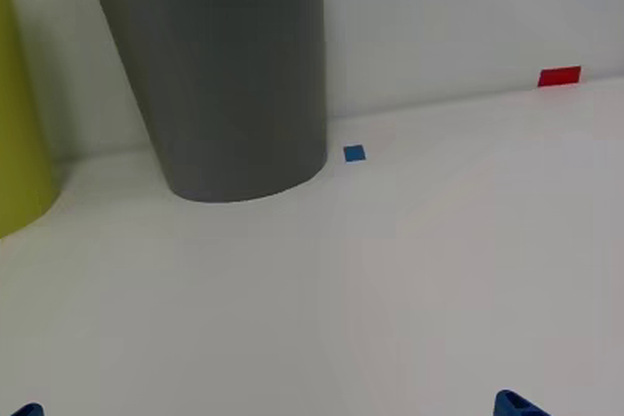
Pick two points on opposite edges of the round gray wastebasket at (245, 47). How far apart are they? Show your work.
Physical span ≈ 16.5 cm
Edge pixels: (125, 68), (322, 34)
Span in the image = sqrt((322 - 125)^2 + (68 - 34)^2) = 200 px
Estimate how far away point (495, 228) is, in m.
0.42
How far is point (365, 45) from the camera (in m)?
0.63
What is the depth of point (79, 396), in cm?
33.5
